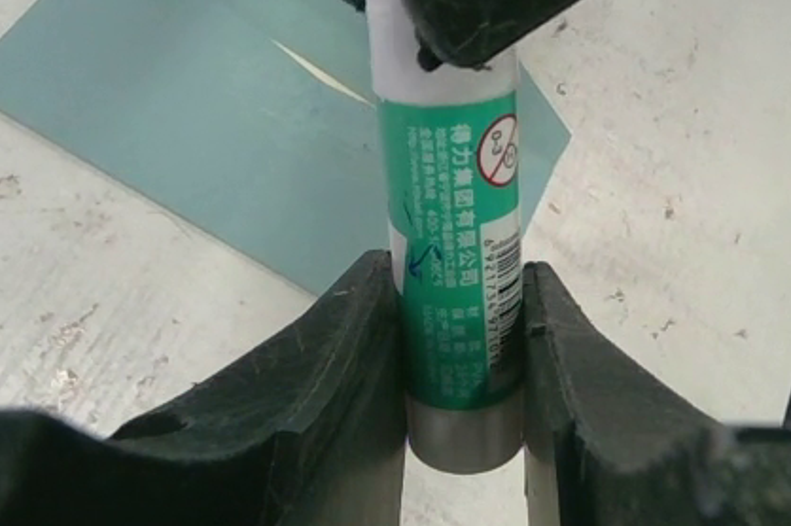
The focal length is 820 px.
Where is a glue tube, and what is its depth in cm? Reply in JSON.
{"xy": [447, 108], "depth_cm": 10.5}
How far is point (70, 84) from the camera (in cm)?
31.5
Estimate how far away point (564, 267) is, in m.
0.380
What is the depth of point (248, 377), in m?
0.086
